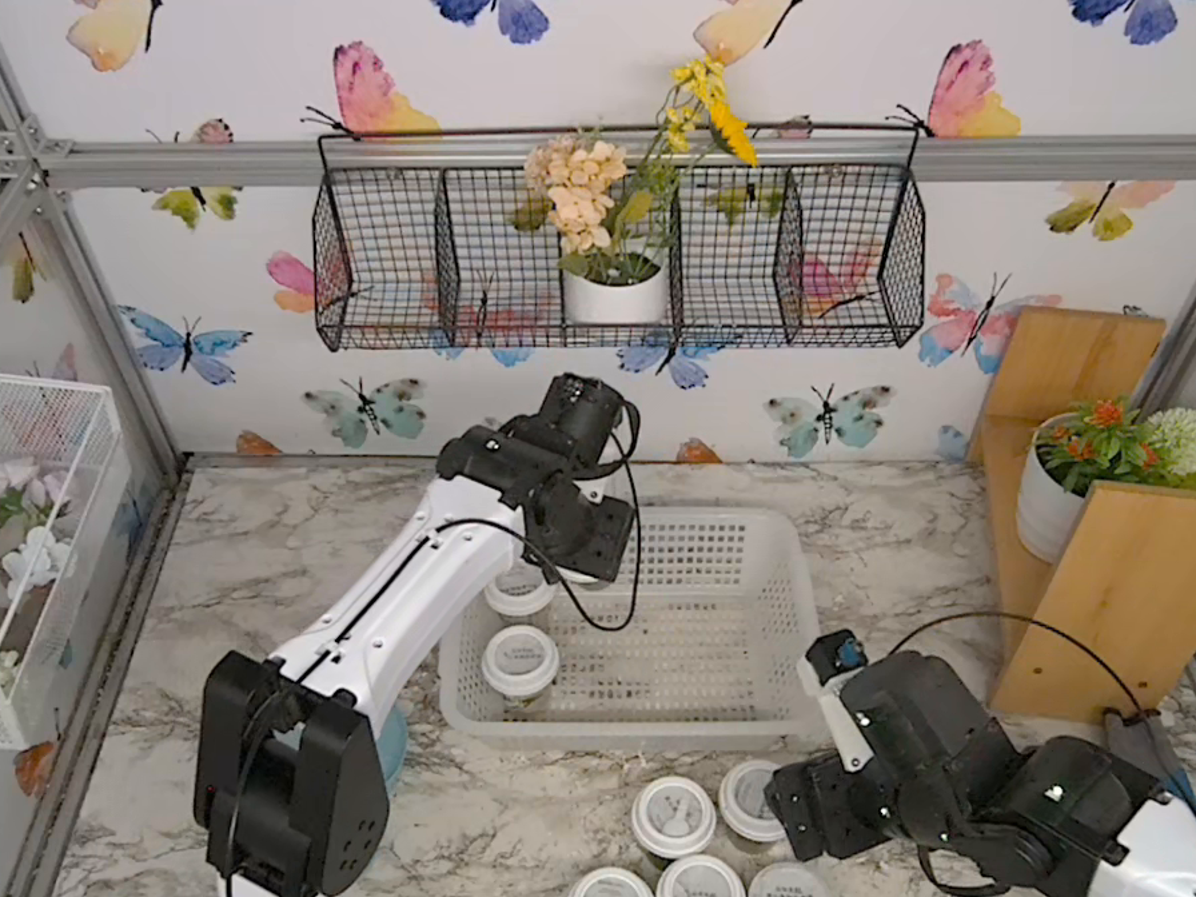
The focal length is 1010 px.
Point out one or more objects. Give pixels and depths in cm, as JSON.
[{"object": "yogurt cup", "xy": [670, 816], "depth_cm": 87.1}, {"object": "pink artificial flower stem", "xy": [11, 515], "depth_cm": 76.6}, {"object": "white pot beige flowers", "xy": [608, 206], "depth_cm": 83.8}, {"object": "white pot green plant", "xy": [1068, 451], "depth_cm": 94.3}]
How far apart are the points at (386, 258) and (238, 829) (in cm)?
64.8
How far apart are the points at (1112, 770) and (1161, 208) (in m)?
0.719
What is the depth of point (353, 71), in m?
0.918
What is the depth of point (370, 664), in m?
0.547
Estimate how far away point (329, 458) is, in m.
1.267
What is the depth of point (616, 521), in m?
0.827
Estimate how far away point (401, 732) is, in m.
0.977
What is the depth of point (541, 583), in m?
1.015
